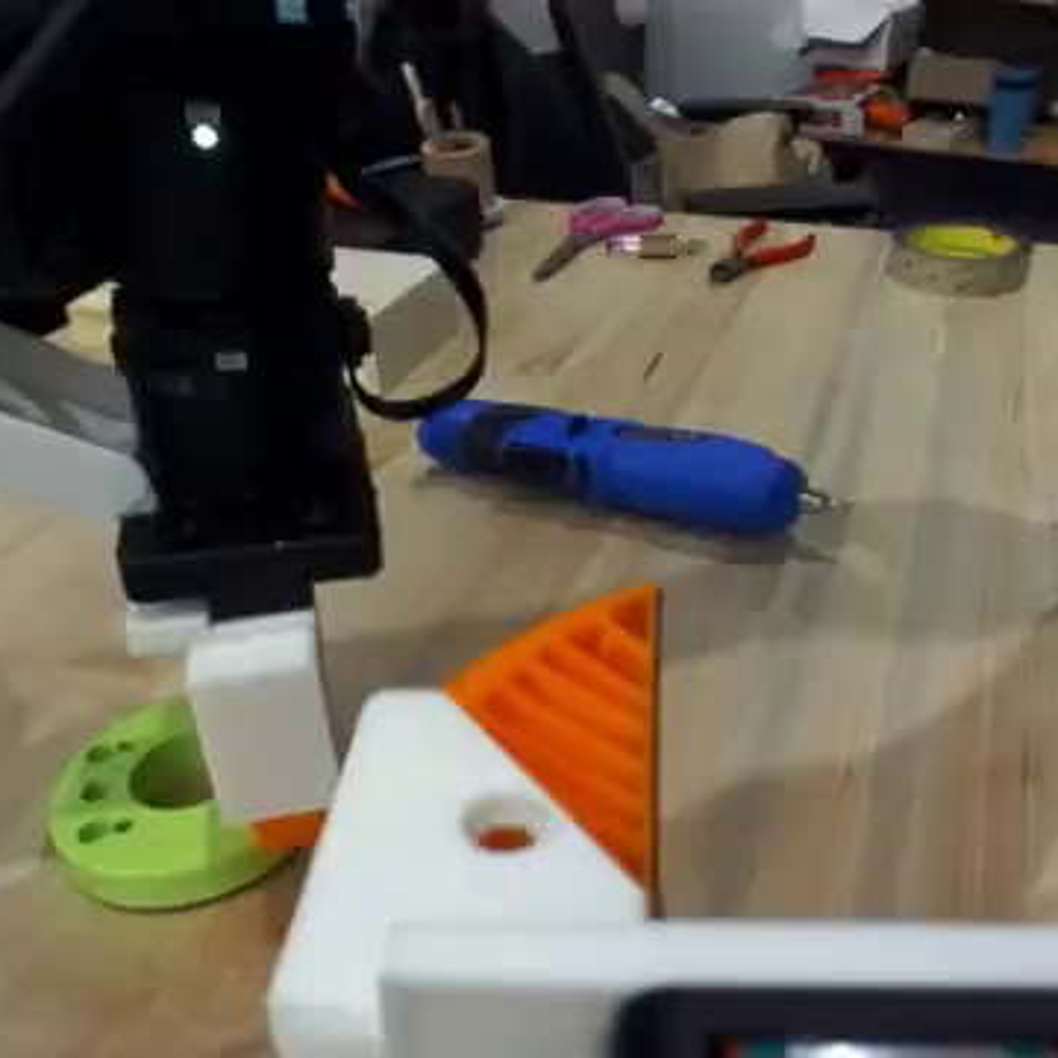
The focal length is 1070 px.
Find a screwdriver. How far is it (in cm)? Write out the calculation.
Location: (692, 480)
Edge pixels: (417, 436), (829, 501)
Span in the image = sqrt((829 - 417)^2 + (501 - 436)^2) = 417 px
True span: about 21.5 cm
Depth = focal length * true span / span in the image = 1070 * 21.5 / 417 = 55.2 cm
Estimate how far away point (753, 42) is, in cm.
194.8
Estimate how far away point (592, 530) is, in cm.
52.7
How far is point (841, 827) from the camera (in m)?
0.37
